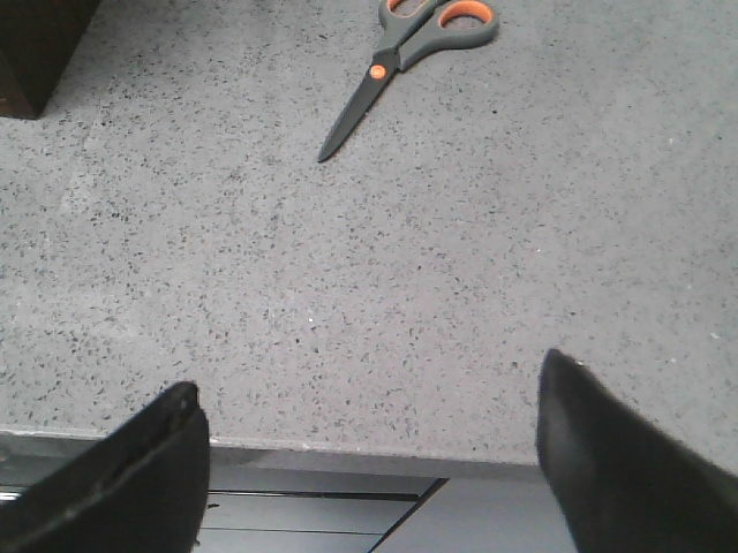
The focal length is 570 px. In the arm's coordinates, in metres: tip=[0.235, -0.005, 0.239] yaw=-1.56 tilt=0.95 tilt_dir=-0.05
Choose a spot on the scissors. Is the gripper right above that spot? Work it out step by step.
Scissors: pixel (416, 35)
Spot straight below the gripper: (353, 530)
Gap right in the picture ~ 0.041 m
Gap up in the picture ~ 0.305 m
Picture right, in the arm's axes = (cos(yaw), sin(yaw)) = (cos(-1.56), sin(-1.56)) = (0.011, -1.000)
Picture up, in the arm's axes = (-sin(yaw), cos(yaw)) = (1.000, 0.011)
Move = gap right * picture right + gap up * picture up = 0.041 * (0.011, -1.000) + 0.305 * (1.000, 0.011) = (0.305, -0.038) m
Goal = tip + move = (0.235, -0.005) + (0.305, -0.038) = (0.540, -0.043) m
Distance to move = sqrt(0.305**2 + (-0.038)**2) = 0.307 m
Lined up (within 0.02 m)? 0.307 >= 0.02, so no
